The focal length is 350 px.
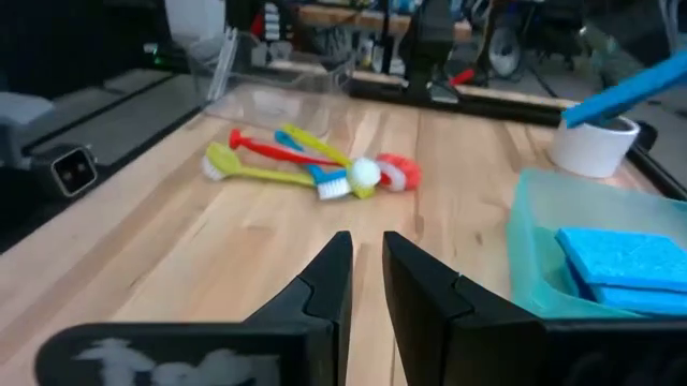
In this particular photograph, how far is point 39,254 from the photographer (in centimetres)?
32.1

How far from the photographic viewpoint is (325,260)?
0.274ft

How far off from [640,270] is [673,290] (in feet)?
0.098

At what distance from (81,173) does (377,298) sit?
0.347 meters

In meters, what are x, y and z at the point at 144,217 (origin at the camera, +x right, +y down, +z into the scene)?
(-0.213, 0.027, 0.374)

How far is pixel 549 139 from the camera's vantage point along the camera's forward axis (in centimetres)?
62.2

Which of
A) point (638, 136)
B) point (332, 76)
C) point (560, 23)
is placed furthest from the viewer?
point (560, 23)

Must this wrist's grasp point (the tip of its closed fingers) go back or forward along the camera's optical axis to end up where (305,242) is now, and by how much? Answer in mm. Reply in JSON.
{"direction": "forward", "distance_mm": 253}

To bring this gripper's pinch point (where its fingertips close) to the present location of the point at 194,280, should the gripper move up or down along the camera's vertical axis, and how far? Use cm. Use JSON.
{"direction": "down", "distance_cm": 6.1}

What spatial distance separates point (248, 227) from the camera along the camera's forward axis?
37.4cm

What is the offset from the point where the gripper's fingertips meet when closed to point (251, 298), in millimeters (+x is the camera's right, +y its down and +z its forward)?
(-89, 74, 192)

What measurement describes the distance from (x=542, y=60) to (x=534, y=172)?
4.545 metres

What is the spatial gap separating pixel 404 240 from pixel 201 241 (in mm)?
302

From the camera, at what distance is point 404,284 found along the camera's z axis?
8.1 centimetres

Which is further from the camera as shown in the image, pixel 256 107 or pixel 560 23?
pixel 560 23

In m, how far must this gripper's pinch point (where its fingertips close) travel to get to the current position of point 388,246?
0.014

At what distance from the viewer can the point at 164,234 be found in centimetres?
35.5

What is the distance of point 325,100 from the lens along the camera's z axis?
1.735 ft

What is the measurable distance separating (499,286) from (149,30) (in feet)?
2.670

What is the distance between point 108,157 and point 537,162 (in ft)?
2.069

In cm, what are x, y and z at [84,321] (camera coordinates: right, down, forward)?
(-20.2, 10.1, 27.1)

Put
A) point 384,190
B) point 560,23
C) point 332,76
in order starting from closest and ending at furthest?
point 384,190 < point 332,76 < point 560,23

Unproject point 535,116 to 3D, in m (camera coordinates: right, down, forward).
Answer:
(0.375, -0.147, 0.673)

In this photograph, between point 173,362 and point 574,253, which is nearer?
point 173,362

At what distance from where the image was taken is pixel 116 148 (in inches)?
19.54

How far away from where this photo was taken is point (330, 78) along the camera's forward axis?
514 millimetres

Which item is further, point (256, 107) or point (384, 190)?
point (256, 107)
